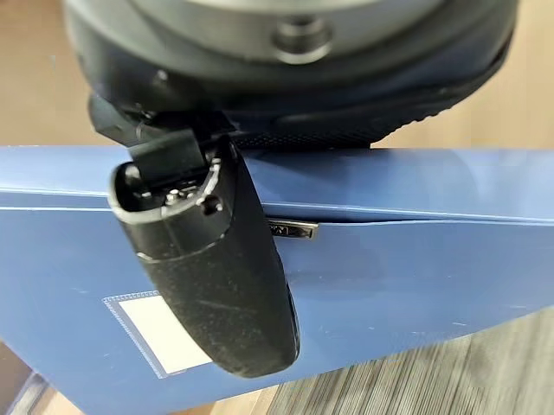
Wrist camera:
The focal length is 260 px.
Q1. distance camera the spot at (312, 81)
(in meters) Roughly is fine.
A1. The camera is 0.05 m from the spot at (312, 81).

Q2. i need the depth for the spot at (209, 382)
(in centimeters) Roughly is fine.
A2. The depth is 18 cm.

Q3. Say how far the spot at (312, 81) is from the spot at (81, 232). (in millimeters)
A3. Just about 97 mm.

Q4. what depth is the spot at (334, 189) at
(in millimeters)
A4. 98 mm, roughly.

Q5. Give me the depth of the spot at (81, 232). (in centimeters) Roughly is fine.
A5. 10 cm, roughly.

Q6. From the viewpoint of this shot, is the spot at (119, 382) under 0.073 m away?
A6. Nope.

